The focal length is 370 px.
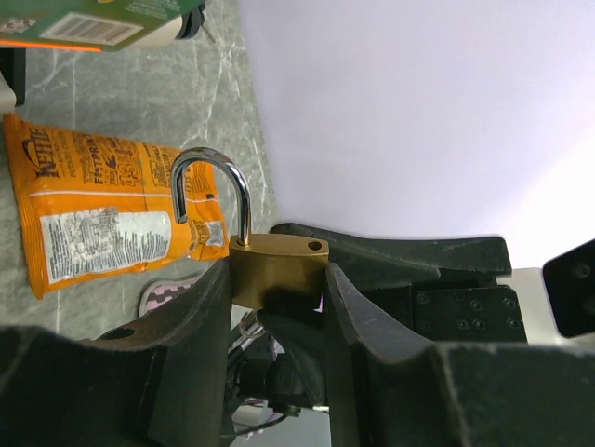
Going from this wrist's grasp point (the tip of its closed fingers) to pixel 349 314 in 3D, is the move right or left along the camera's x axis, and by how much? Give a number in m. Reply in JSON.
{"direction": "right", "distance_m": 0.019}

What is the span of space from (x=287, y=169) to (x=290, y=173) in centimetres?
1.2

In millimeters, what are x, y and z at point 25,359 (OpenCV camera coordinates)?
(-27, 13, 35)

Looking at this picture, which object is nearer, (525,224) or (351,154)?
(525,224)

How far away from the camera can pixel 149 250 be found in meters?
0.43

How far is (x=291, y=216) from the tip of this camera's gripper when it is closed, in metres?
0.67

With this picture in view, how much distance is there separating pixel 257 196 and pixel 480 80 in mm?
441

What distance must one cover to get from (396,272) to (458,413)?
149 mm

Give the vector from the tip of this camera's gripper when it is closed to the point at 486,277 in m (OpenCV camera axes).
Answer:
(0.100, 0.008, 0.030)

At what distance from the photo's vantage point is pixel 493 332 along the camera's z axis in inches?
6.82

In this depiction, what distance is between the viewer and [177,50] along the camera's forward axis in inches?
21.60

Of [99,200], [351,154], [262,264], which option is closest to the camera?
[262,264]

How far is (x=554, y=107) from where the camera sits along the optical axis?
570mm

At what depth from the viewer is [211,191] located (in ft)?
1.79

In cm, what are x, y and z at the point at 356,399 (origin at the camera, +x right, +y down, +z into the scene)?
(1.0, 2.9, 6.0)

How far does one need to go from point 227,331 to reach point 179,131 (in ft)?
1.58

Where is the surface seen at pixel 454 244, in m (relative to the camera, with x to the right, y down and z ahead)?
(0.081, 0.010, 0.186)

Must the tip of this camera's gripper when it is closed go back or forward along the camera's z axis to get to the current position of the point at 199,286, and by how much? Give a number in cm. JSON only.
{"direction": "back", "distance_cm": 4.0}

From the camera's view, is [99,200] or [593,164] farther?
[593,164]

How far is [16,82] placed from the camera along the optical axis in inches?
12.67

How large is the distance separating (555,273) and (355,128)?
568 millimetres

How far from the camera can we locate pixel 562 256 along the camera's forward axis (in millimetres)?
185

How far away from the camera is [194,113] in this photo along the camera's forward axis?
573 mm

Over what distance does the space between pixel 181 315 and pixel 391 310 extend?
4.54 inches

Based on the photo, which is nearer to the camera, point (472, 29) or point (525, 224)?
point (472, 29)

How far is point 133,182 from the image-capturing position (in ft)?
1.39

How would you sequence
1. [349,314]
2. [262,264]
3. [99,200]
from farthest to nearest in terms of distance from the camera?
[99,200], [262,264], [349,314]
